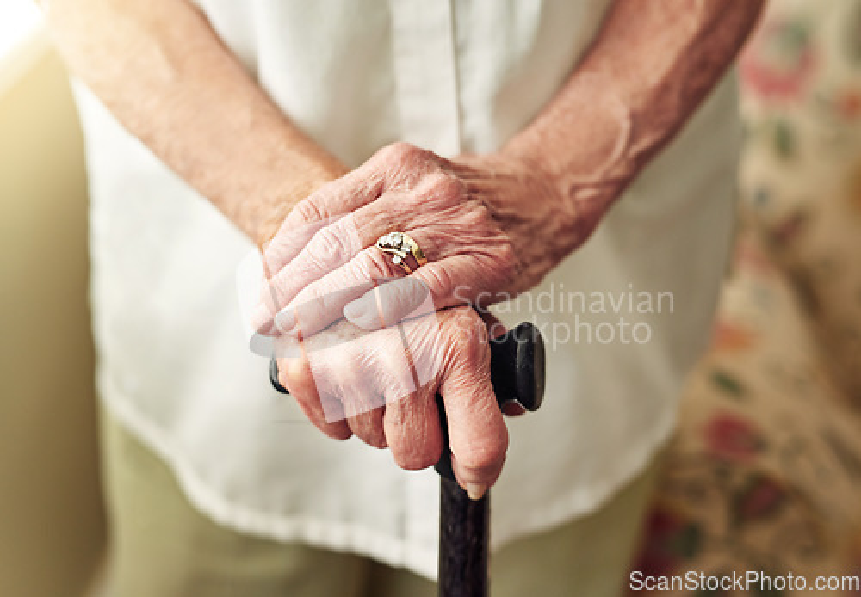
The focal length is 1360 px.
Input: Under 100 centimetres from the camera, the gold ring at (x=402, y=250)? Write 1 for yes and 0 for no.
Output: 1
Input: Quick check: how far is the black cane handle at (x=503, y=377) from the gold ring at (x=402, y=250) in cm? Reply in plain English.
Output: From the black cane handle at (x=503, y=377) to the gold ring at (x=402, y=250) it is 6.6 centimetres.
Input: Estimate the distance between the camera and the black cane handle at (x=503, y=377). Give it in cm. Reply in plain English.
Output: The range from the camera to the black cane handle at (x=503, y=377) is 54.6 centimetres.
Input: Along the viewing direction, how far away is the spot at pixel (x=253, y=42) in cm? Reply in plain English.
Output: The z-distance from the camera to the spot at pixel (x=253, y=42) is 67.6 centimetres.
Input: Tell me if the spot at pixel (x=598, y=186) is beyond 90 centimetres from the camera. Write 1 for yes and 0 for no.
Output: 0
